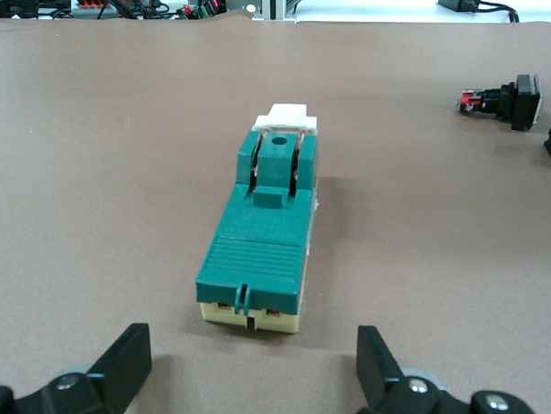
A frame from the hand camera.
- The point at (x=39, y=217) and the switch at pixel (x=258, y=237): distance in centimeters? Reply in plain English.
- The distance of the point at (x=39, y=217) from the switch at pixel (x=258, y=237) is about 15.5 cm.
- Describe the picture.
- A teal, white and cream electrical component lies on a brown surface between two black gripper fingers, with a small black part at the right and some wiring along the top edge.
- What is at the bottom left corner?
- A black gripper finger
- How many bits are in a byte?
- Eight
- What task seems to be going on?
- Picking up an electrical component
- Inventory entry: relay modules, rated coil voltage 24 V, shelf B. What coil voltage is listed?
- 24 V
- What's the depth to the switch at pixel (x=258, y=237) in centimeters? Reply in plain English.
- Measured from the camera, the switch at pixel (x=258, y=237) is 16.3 cm away.
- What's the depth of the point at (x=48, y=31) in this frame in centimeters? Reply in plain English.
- The range from the camera to the point at (x=48, y=31) is 61.8 cm.
